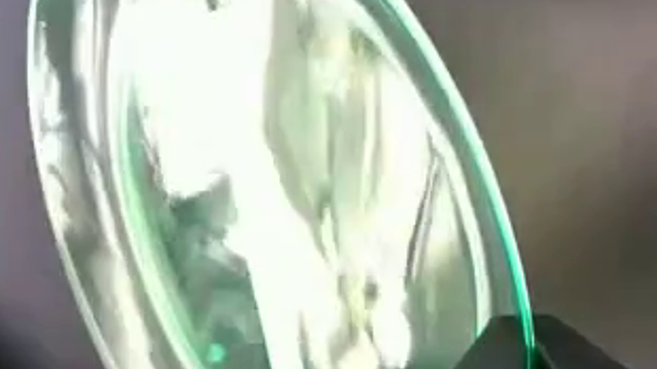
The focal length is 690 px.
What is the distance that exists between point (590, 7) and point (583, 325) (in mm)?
83

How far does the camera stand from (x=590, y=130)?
16.8 centimetres

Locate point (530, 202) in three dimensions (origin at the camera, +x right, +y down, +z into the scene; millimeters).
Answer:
(54, 5, 178)

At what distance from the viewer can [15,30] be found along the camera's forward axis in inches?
10.29

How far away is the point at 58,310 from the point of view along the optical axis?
26.9cm

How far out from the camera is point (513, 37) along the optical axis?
17.6cm

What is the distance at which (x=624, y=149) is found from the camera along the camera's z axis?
16.5 cm

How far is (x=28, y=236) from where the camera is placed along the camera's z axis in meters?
0.271

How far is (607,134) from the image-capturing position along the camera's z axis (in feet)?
0.546

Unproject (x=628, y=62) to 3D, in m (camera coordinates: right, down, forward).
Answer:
(0.074, -0.031, 0.162)

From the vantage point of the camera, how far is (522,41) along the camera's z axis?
0.175 meters

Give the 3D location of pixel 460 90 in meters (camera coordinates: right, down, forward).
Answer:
(0.036, -0.026, 0.184)

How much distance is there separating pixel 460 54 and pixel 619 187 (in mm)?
55

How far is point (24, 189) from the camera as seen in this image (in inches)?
10.60
